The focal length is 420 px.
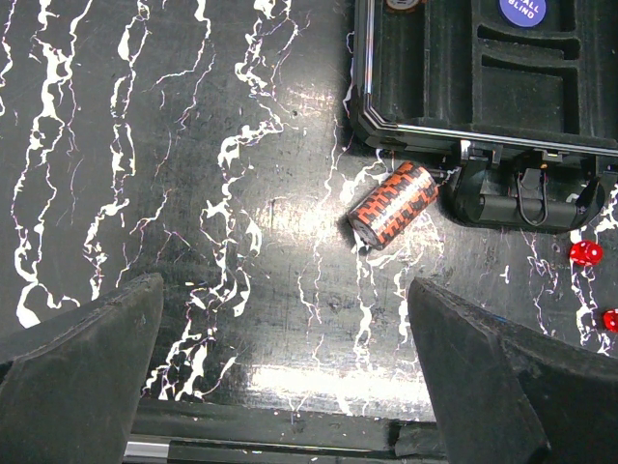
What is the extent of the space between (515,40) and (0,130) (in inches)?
17.94

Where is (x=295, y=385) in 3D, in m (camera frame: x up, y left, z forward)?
(-0.124, 0.011, 0.336)

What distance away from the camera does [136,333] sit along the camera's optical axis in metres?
0.12

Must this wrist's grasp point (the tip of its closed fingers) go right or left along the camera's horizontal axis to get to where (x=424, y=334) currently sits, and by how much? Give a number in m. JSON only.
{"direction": "right", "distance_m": 0.046}

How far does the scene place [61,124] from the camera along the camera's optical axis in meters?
0.33

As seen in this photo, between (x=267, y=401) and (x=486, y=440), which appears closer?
(x=486, y=440)

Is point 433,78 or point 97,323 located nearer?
point 97,323

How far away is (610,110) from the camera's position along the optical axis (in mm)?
403

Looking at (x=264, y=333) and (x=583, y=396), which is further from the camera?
(x=264, y=333)

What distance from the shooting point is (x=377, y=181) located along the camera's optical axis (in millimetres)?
369

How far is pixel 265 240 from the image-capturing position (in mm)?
346

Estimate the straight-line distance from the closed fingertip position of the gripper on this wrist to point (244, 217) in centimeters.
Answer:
20.4

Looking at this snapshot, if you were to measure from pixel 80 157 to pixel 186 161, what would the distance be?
85mm

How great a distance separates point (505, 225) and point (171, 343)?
1.002 feet

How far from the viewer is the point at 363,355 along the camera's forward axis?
0.35 meters

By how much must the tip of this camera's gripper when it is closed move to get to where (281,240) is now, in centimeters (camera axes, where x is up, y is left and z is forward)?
(1.2, 1.4, 19.9)

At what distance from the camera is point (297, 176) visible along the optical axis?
0.36 metres

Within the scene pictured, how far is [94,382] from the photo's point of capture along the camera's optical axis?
0.312 feet

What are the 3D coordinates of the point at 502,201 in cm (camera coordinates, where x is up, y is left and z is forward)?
(2.6, -16.4, 36.1)

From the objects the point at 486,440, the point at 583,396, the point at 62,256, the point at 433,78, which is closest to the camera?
the point at 583,396

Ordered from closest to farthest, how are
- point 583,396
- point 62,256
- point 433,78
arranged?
point 583,396
point 62,256
point 433,78

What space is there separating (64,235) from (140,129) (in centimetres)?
10.5

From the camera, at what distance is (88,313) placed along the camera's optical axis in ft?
0.33

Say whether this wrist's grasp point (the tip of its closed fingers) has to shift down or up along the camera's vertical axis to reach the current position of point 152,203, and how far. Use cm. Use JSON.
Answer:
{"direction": "up", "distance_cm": 4.2}

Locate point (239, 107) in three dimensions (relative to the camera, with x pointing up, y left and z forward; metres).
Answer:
(0.106, 0.059, 0.356)

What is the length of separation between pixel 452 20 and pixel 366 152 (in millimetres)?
150

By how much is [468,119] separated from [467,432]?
316 mm
